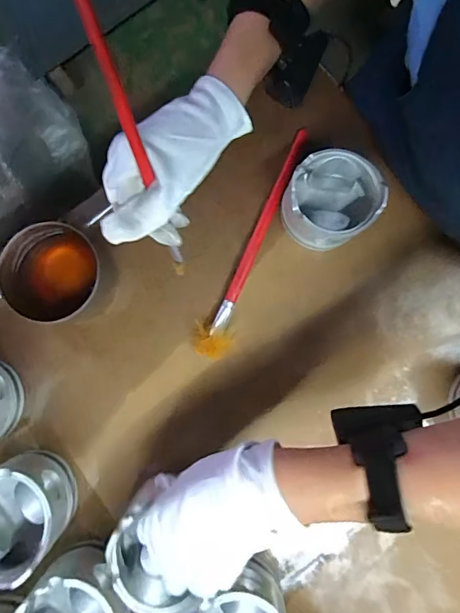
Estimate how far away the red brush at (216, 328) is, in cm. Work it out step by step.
Edges: (307, 136), (199, 353)
Real span across the line of sight ≈ 27.5 cm
Apparent span = √((307 - 199)² + (353 - 136)²) = 242 px
Focal length ≈ 440 px
Depth = focal length · real span / apparent span = 440 · 27.5 / 242 = 50.0 cm
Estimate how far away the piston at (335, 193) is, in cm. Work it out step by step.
Edges: (281, 199), (388, 199)
Real span across the line of sight ≈ 11.4 cm
Apparent span = 388 - 281 = 107 px
Depth = focal length · real span / apparent span = 440 · 11.4 / 107 = 46.9 cm
